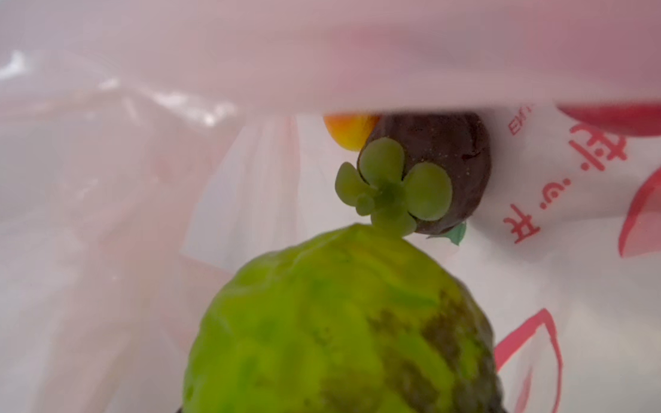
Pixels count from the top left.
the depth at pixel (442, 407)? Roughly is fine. 3 in
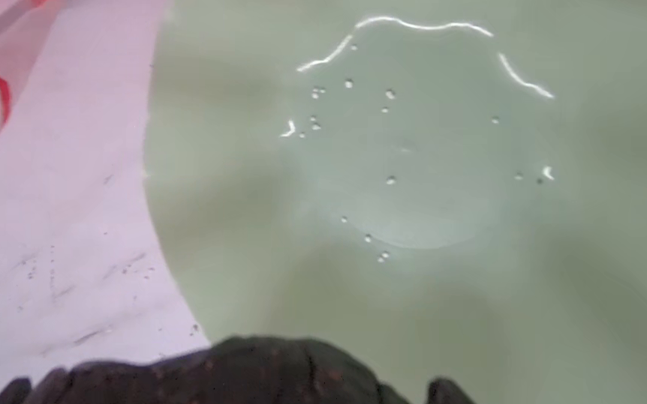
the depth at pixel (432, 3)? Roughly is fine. 9 in
